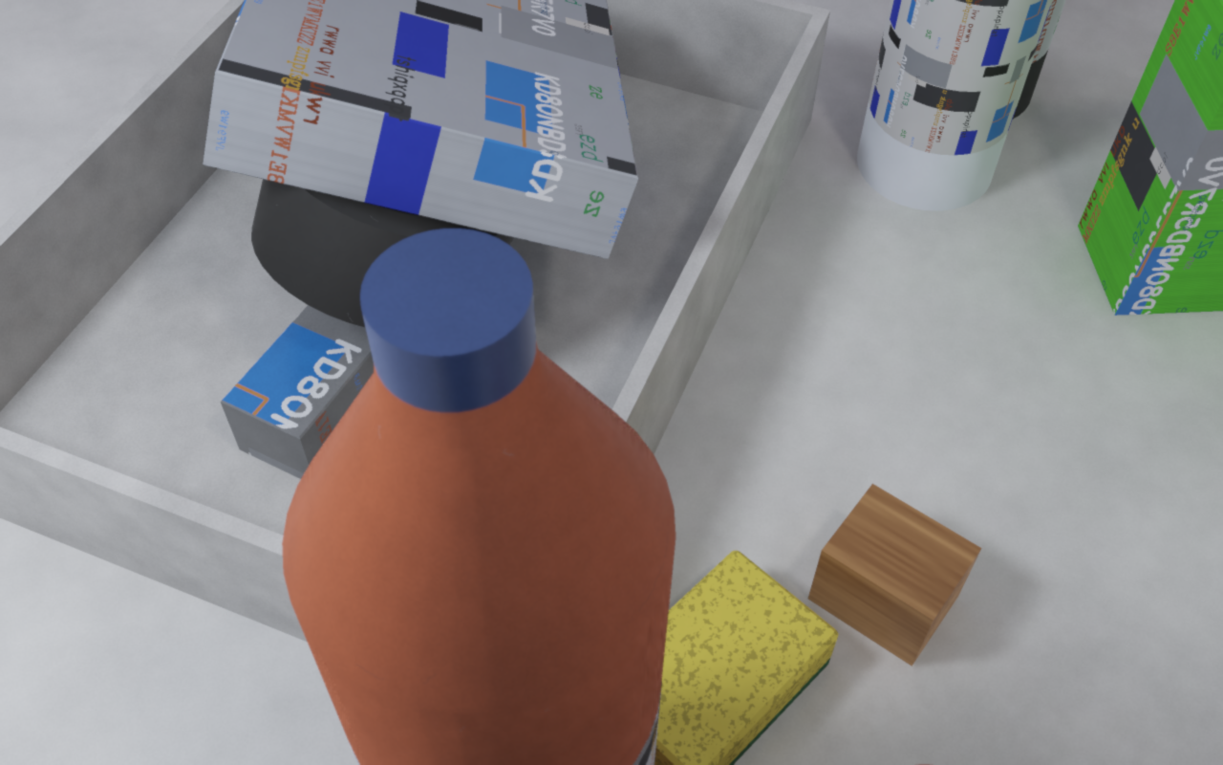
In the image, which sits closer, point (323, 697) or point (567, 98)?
point (323, 697)

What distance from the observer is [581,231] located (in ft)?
1.675

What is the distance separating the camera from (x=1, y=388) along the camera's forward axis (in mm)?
574

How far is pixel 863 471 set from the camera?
566 millimetres

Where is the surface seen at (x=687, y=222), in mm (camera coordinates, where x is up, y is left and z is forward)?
(86, -41, 660)

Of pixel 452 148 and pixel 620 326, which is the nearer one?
pixel 452 148

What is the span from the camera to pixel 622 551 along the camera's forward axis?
0.833 feet

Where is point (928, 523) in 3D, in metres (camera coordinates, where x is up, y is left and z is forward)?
(-0.057, -0.129, 0.501)

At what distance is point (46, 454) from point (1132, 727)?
44.2cm

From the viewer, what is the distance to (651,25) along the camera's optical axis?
2.302ft

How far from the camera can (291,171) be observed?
0.483 meters

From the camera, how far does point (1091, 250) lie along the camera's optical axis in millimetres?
648

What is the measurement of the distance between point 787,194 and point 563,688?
0.470 meters

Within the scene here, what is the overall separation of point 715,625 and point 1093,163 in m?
0.382

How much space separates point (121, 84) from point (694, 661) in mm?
501

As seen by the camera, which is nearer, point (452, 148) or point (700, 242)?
point (452, 148)

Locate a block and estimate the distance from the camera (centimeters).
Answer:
(891, 573), 48.7 centimeters

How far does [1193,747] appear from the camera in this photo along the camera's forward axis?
1.596 ft
